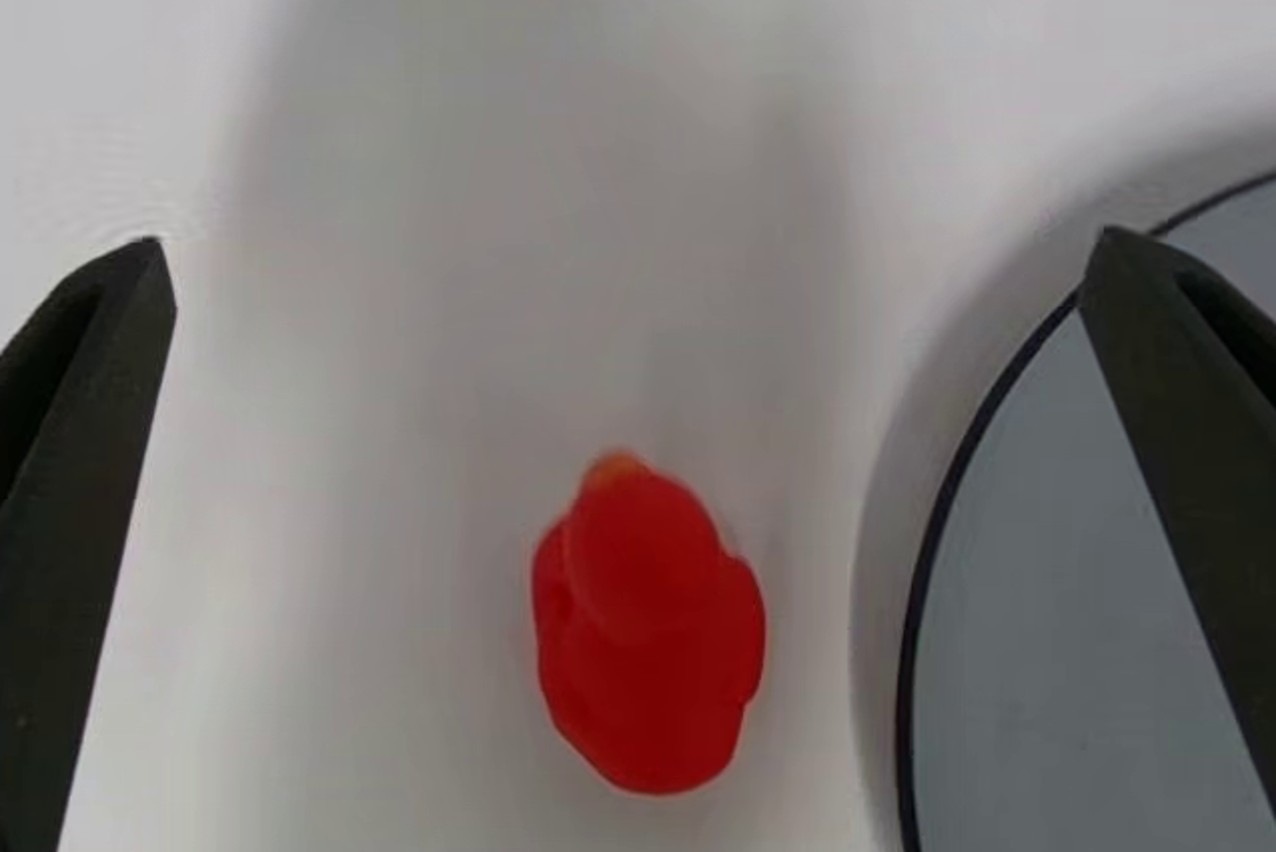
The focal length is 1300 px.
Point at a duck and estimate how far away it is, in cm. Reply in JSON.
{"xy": [650, 628], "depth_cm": 20.6}
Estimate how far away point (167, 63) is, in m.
0.278
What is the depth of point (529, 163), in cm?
26.9
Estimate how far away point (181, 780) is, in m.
0.235
